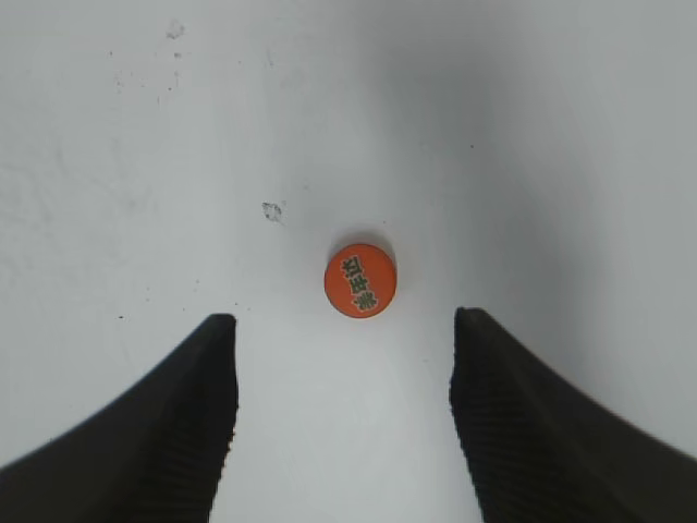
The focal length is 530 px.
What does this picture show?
It shows a small orange-red disc with pale characters on it, lying on a scuffed pale surface between two dark gripper fingers.

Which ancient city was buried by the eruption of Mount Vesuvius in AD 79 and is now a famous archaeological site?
Pompeii was buried by that eruption, along with nearby towns such as Herculaneum.

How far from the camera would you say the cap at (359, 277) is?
About 7.8 in.

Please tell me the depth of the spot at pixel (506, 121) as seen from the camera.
About 8.0 in.

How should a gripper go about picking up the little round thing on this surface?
Center the two fingers on either side of it, lower them close to the surface, and squeeze gently around its edge.

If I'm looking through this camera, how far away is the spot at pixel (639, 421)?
About 8.2 in.

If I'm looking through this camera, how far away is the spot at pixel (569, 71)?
About 7.9 in.

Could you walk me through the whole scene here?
A small round orange-red object with pale printed characters sits alone on a pale gray, slightly marked surface. Two dark, out-of-focus gripper fingers reach in from the lower left and lower right. A soft shadow falls across the upper right part of the surface.

